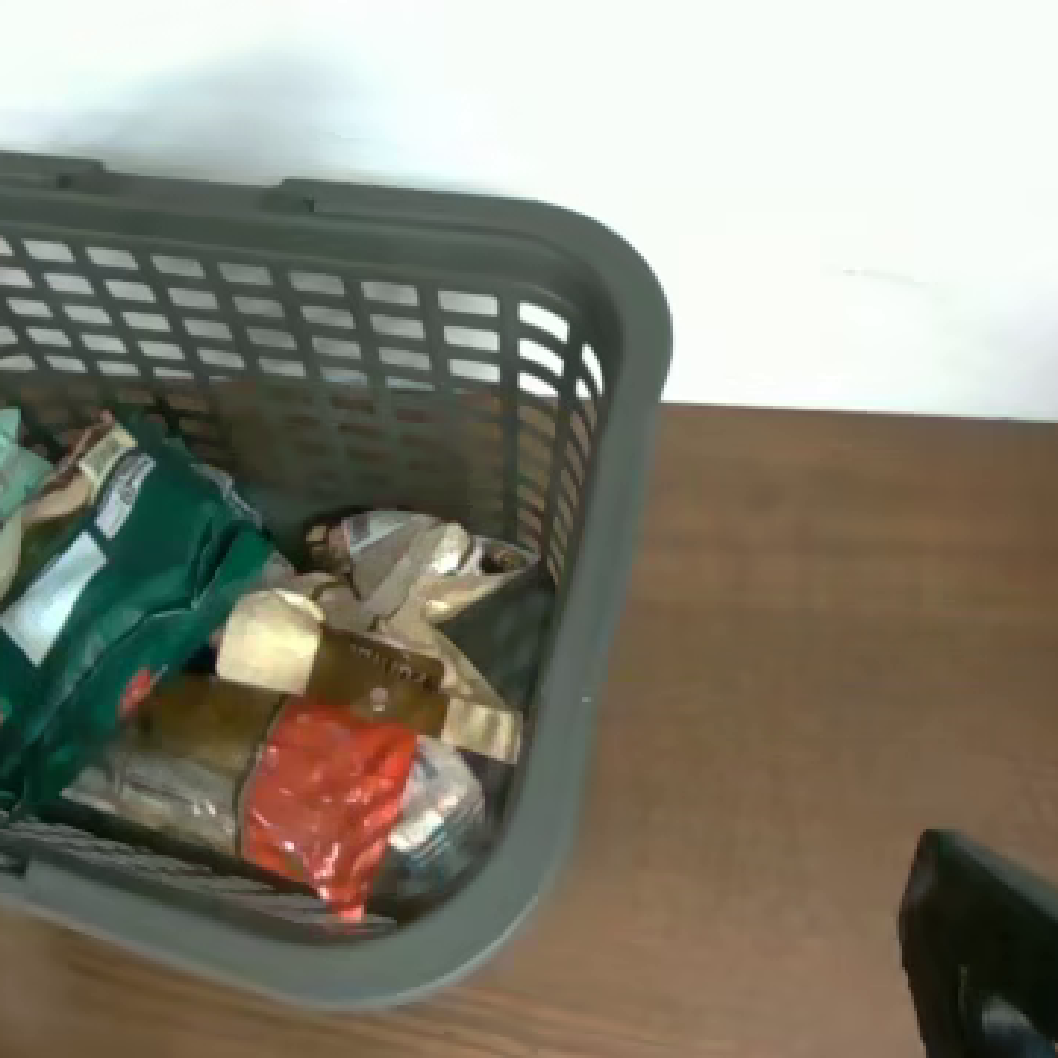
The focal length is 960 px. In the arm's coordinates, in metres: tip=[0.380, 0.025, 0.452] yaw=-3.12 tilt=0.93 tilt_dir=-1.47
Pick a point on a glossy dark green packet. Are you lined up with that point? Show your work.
Glossy dark green packet: at (139, 548)
Going straight down, the gripper lands at: (535, 1012)
Error right in the image ~ -0.173 m
Error up in the image ~ 0.190 m
Image right, in the arm's axes = (cos(yaw), sin(yaw)) = (cos(-3.12), sin(-3.12)) = (-1.000, -0.022)
Image up, in the arm's axes = (-sin(yaw), cos(yaw)) = (0.022, -1.000)
Move = error right * image right + error up * image up = -0.173 * (-1.000, -0.022) + 0.190 * (0.022, -1.000) = (0.177, -0.186) m
Target = tip + move = (0.380, 0.025) + (0.177, -0.186) = (0.557, -0.161) m
Distance to move = sqrt(0.177**2 + (-0.186)**2) = 0.257 m
Lined up (within 0.02 m)? 0.257 >= 0.02, so no
